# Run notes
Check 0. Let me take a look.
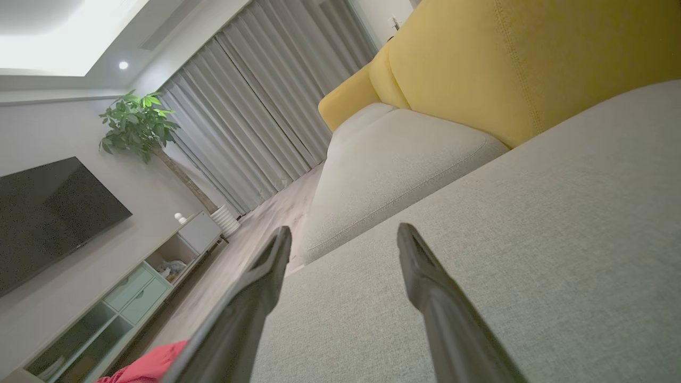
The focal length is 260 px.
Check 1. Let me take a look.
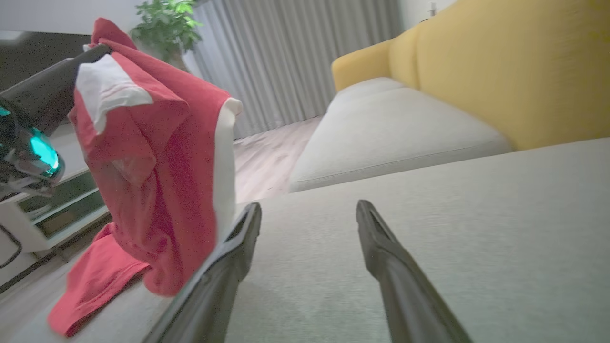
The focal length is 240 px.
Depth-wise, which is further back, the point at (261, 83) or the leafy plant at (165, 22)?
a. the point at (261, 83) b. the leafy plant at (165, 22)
a
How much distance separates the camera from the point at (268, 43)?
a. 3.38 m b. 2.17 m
a
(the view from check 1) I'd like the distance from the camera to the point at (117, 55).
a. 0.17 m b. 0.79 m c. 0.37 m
a
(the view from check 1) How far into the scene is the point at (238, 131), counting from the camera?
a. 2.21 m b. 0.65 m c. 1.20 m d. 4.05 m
d
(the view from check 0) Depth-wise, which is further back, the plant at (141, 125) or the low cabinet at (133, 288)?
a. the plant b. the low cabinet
a
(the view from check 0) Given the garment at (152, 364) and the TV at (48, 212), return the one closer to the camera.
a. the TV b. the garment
b
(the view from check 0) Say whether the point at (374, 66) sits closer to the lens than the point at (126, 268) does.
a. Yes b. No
a
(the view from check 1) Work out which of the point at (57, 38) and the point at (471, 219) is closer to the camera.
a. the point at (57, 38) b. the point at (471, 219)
b
